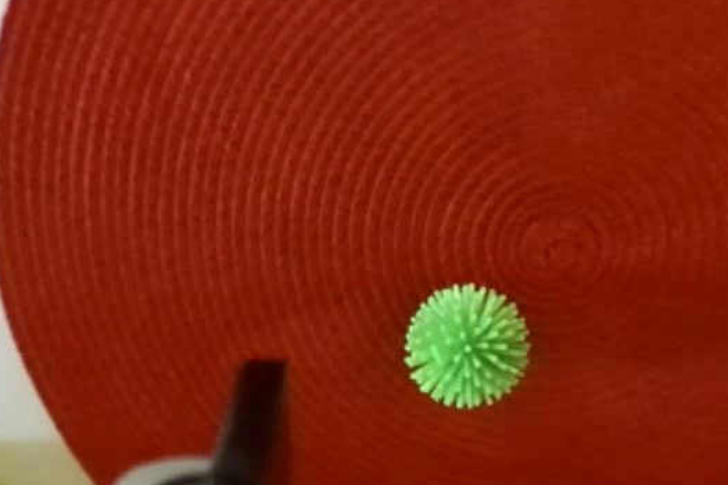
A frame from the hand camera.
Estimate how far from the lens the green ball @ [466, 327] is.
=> 12.2 inches
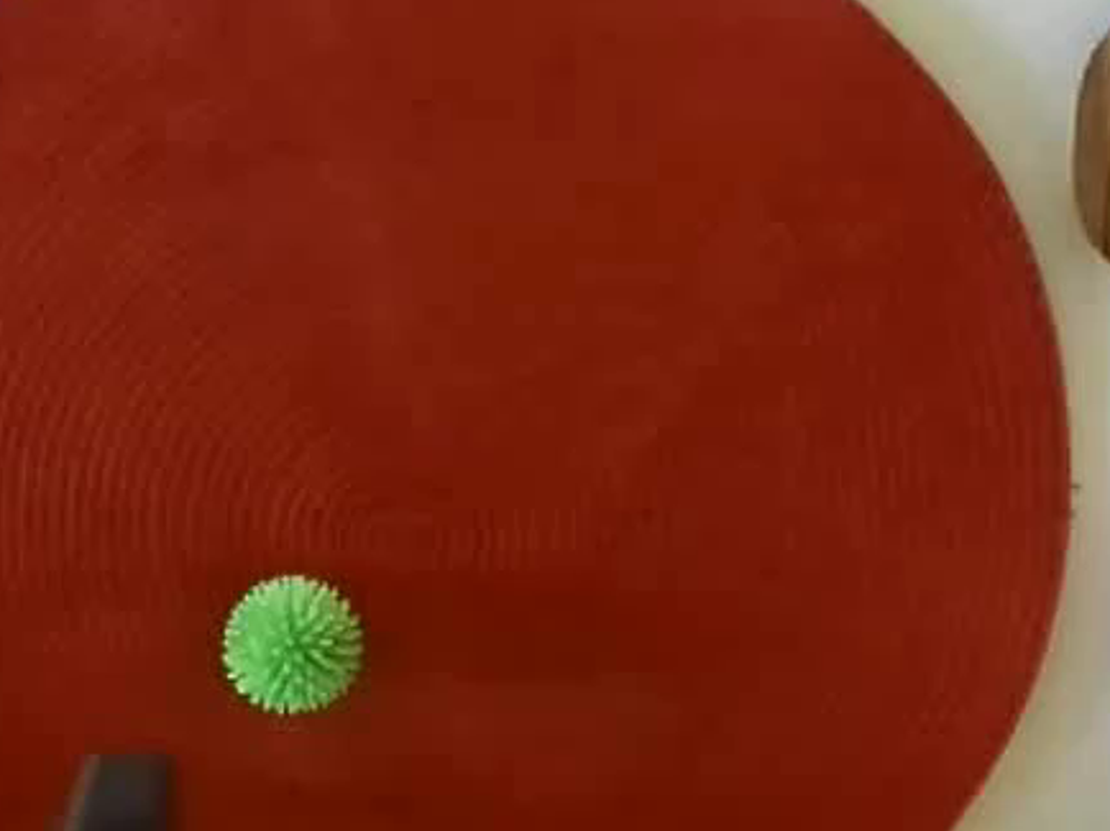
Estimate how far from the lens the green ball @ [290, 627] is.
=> 20.2 inches
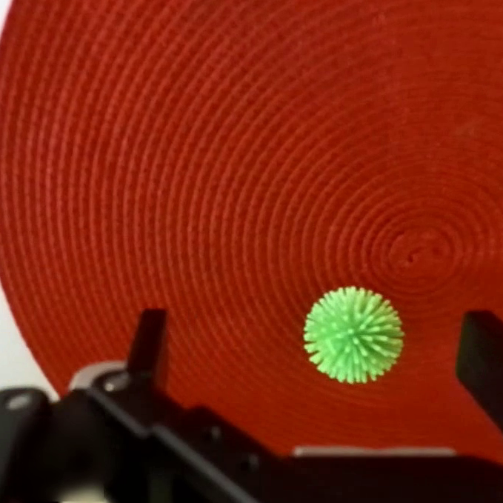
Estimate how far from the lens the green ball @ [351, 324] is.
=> 8.2 inches
